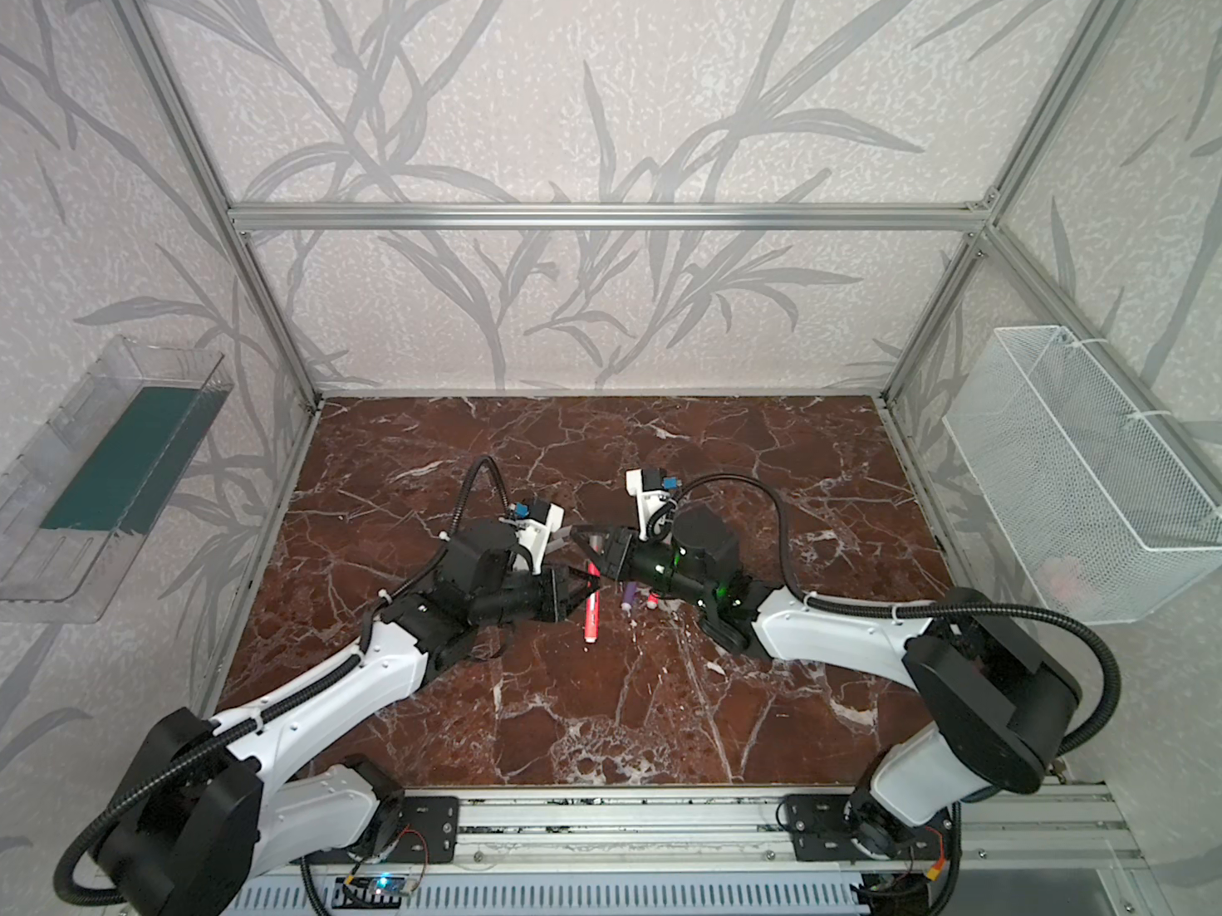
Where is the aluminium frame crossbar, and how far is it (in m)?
(249, 219), 0.953 m
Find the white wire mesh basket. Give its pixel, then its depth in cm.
(1119, 533), 62.0 cm
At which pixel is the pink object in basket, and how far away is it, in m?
(1062, 585), 0.741 m
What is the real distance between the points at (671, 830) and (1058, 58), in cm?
112.8
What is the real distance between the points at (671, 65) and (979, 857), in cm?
107.5
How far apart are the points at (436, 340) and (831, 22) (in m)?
0.794
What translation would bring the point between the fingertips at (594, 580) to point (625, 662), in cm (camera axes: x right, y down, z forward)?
4.8, 13.9, 9.5
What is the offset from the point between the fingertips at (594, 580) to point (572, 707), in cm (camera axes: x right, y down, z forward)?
-2.8, 18.9, 5.4
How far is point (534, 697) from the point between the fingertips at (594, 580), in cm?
20.7
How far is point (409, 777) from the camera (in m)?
0.796
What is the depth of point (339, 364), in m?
1.222
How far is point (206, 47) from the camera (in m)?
0.798
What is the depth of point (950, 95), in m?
0.855
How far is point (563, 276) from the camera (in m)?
1.081
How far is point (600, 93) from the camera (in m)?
0.851
